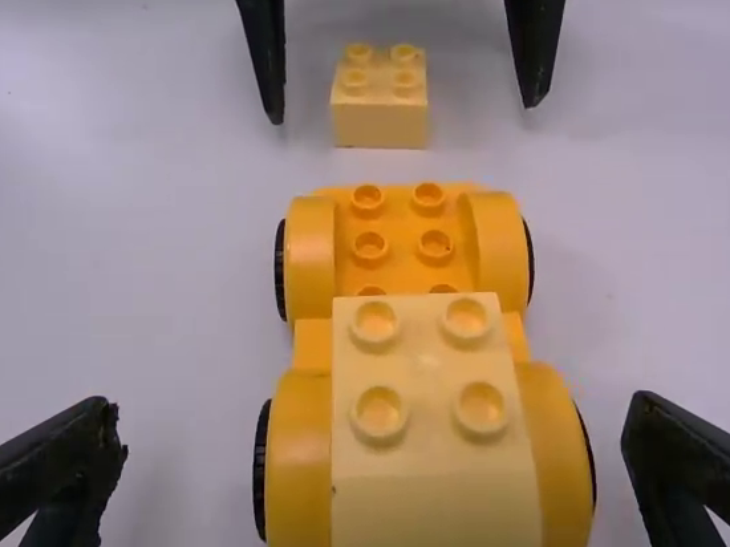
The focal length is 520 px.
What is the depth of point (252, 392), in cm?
12.9
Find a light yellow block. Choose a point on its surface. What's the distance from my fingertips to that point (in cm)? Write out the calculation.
Where the fingertips would meet: pixel (371, 425), depth ~ 9.5 cm
Light yellow block: pixel (433, 461), depth ~ 8.1 cm
Ahead = object depth - fingertip depth = 8.1 - 9.5 = -1.4 cm
Right of the fingertips ~ 1.0 cm
Down from the fingertips ~ 0.1 cm
Total distance = sqrt(ahead**2 + right**2 + down**2) = sqrt((-1.4)**2 + 1.0**2 + 0.1**2) = 1.7 cm
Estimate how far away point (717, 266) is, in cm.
15.1
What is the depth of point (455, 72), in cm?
21.4
